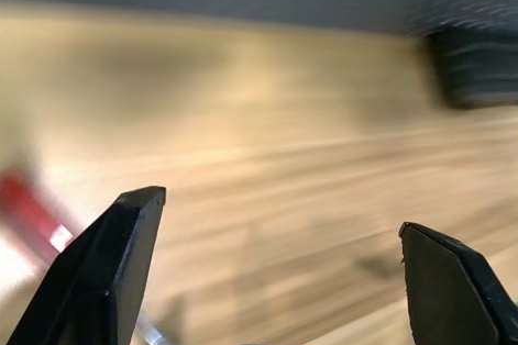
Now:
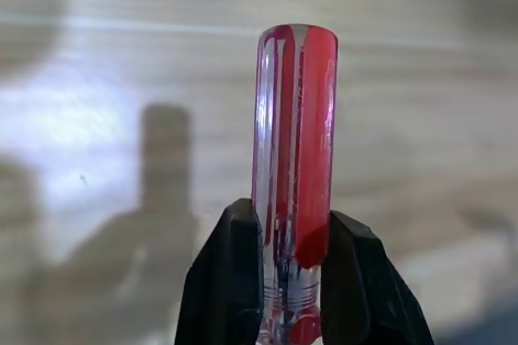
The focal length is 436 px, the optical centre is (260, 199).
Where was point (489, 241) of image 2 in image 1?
hidden
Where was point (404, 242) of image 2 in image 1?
[343, 302]
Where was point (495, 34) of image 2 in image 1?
[388, 125]
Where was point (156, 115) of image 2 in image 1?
hidden
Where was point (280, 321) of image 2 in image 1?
out of view
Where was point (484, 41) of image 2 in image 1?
[380, 132]
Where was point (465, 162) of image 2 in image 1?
[384, 228]
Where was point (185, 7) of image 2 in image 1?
[137, 143]
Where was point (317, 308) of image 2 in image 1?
out of view
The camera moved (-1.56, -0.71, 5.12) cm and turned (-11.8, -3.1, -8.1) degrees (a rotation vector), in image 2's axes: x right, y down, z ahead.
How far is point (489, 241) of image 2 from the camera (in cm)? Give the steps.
Same point in image 1: hidden, so can't triangulate
Depth by eye ≈ 26.8 cm
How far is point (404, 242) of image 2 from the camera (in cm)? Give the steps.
Same point in image 1: (343, 302)
Lens distortion: small
With the camera's turn undone = (343, 302) rotated by (11.8, 3.1, 8.1) degrees = (356, 223)
Disparity in x = 356 - 404 = -48 px
Pixels from centre = 356 - 260 = 96 px
Depth = (focal length × move right - pixels from centre × move ahead) / disparity = (436 × (-1.56) - 96 × 5.12) / (-48) = (-680.16 - 491.52) / (-48) = -1171.68 / (-48) = 24.4 cm
